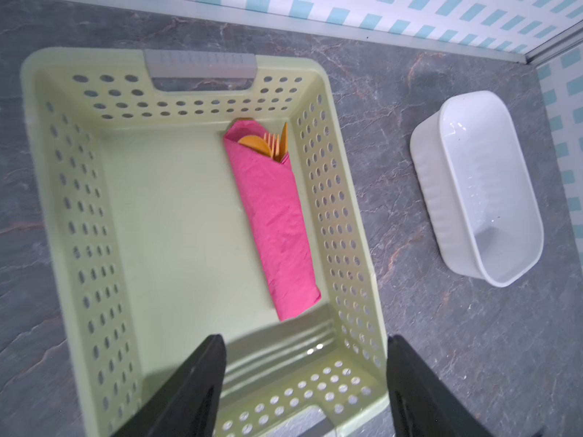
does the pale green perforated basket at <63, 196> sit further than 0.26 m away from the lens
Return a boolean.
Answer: False
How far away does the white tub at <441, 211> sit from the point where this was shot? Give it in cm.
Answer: Looks like 32.7 cm.
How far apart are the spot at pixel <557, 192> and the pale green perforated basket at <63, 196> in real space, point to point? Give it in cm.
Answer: About 79.8 cm.
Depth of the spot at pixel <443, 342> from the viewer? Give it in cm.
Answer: Close to 34.8 cm.
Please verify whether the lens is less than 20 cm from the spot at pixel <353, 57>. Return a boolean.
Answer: False
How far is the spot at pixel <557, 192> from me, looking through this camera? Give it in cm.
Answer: Roughly 50.0 cm from the viewpoint.
